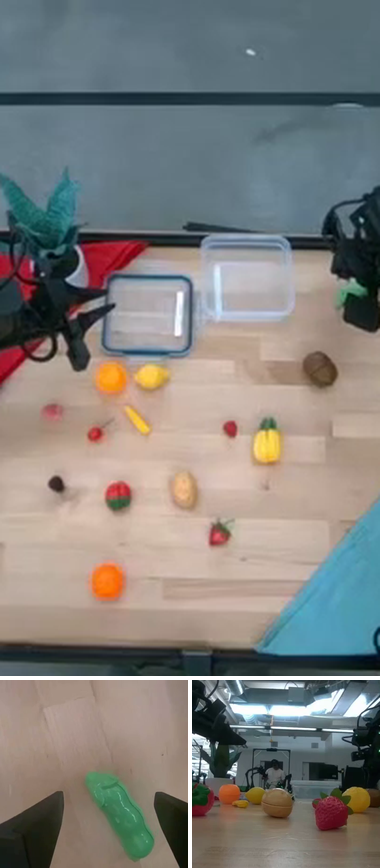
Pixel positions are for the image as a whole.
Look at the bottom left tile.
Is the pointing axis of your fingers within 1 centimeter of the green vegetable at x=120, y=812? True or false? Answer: false
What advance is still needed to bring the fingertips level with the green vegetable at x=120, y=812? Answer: 16 millimeters
